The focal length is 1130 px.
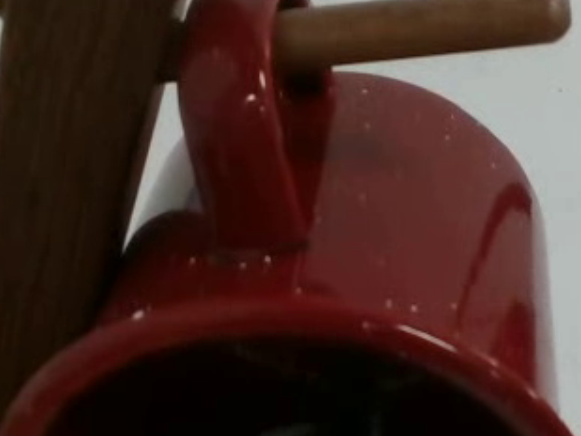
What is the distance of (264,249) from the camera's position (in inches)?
6.71

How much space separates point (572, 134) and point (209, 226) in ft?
1.00

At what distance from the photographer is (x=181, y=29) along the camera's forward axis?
176 mm

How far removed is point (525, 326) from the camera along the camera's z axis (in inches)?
6.84

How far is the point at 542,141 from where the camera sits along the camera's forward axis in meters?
0.44

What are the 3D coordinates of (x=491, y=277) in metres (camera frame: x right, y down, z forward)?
(0.032, 0.009, 0.177)

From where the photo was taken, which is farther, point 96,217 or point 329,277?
point 96,217

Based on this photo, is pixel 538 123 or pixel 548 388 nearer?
pixel 548 388

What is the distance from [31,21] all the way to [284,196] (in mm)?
43

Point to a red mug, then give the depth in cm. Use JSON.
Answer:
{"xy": [397, 224], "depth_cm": 17.8}

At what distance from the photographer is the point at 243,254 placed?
6.70 inches

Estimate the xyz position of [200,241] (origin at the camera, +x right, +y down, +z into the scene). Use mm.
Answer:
(-14, 4, 177)

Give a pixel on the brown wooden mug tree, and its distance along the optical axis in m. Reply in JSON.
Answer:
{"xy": [79, 72], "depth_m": 0.171}

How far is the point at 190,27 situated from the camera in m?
0.18

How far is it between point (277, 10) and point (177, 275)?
4.4 cm

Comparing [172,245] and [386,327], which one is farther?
[172,245]

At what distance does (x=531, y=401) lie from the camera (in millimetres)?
157

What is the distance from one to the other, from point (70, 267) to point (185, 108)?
39 mm

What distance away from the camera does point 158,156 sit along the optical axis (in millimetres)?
372
